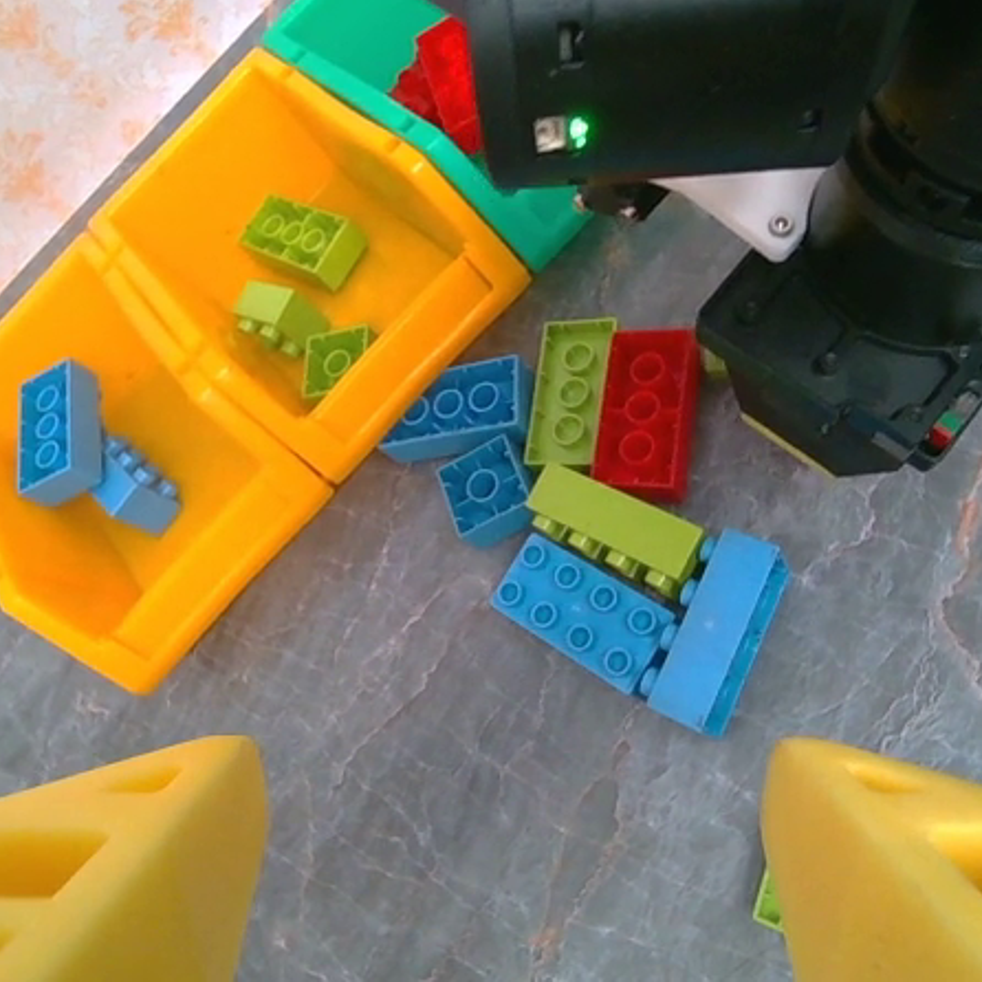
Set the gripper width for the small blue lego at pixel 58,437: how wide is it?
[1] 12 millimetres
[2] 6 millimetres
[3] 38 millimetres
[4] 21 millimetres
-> [3]
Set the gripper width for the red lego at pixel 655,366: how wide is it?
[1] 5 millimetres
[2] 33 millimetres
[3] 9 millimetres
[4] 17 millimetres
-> [2]
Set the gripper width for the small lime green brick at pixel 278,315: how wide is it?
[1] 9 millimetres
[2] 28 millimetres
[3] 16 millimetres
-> [2]
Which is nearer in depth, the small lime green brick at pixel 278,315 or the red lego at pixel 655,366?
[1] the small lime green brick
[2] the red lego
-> [2]
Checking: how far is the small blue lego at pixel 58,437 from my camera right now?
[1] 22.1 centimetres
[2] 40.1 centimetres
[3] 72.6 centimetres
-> [2]
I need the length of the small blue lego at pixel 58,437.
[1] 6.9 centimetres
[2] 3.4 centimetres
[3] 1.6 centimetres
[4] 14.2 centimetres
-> [1]
